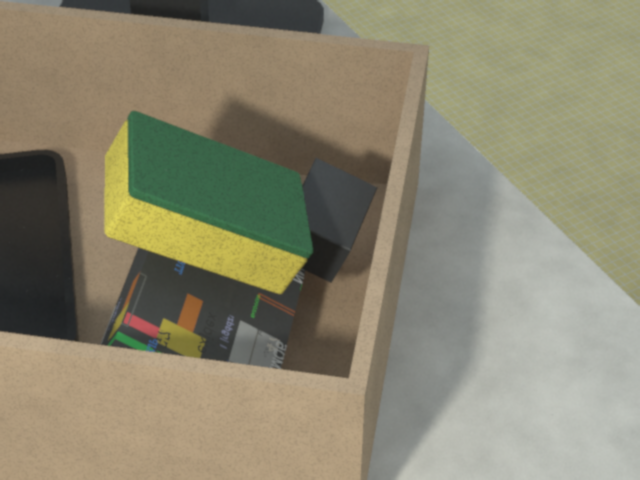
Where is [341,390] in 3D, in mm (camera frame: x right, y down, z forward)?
(11, 74, 636)

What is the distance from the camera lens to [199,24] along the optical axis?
86.4cm

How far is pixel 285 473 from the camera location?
690 millimetres

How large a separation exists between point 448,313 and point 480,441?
0.104m

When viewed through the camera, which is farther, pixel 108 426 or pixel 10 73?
pixel 10 73

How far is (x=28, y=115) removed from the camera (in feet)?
3.075

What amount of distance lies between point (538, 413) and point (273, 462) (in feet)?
0.601

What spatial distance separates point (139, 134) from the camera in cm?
71.4

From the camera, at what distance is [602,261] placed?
2.213 m

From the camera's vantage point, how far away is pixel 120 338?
708 millimetres

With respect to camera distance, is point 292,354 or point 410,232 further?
point 410,232

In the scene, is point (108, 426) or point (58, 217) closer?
point (108, 426)

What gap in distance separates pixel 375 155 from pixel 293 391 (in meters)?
0.303

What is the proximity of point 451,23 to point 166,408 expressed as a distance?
216.0cm

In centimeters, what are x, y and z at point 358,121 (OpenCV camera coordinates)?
(2.7, -8.2, 89.0)

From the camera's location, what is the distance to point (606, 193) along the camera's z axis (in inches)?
92.12

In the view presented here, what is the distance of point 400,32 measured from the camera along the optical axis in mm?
2702
